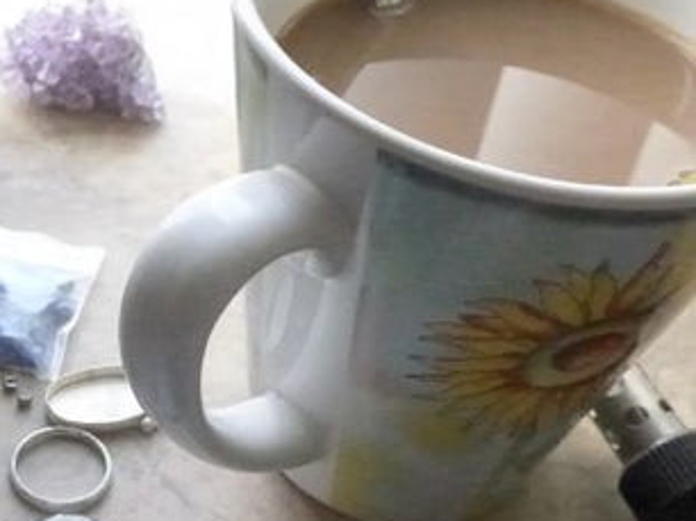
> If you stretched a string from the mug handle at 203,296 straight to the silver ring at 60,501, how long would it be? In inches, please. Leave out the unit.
2.9
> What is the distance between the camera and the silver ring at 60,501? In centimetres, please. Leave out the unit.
39.1
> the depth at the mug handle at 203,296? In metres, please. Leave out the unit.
0.329
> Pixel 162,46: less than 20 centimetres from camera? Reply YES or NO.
NO
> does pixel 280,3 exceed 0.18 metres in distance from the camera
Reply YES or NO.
YES
